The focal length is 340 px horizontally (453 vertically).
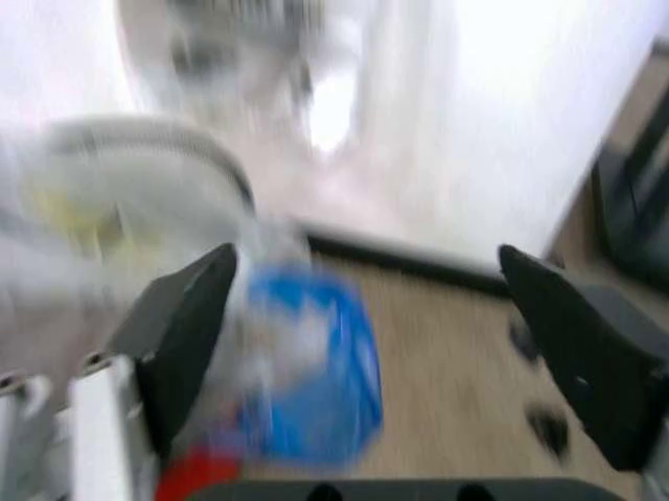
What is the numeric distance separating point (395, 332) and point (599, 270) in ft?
1.626

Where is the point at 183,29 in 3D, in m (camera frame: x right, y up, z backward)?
(-0.196, 0.221, -0.444)

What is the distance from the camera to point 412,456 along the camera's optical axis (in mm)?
445

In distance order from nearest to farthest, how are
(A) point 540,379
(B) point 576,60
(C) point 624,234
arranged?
(B) point 576,60, (A) point 540,379, (C) point 624,234

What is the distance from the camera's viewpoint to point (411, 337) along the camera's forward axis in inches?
22.42

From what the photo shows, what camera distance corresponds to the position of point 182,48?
456 mm

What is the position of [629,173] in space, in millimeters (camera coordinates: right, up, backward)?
(765, 152, -861)

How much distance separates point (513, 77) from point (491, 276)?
0.256 m

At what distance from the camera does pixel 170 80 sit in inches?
18.37

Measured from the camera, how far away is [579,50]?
423mm

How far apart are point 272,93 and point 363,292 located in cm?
30.4

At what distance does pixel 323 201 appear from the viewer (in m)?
0.565

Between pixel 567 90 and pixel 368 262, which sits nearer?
pixel 567 90

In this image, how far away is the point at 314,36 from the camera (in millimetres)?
399

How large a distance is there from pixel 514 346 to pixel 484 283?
9.4 cm

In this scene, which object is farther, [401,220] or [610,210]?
[610,210]

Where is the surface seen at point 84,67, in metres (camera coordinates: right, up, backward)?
(-0.382, 0.215, -0.517)

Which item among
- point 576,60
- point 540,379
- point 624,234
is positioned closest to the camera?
point 576,60

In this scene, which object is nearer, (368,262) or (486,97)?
(486,97)

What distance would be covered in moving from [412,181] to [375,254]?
12.0 centimetres

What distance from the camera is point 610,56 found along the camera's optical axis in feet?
1.384

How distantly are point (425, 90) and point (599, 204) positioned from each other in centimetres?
62.7

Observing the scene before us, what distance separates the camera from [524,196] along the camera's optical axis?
0.520 meters
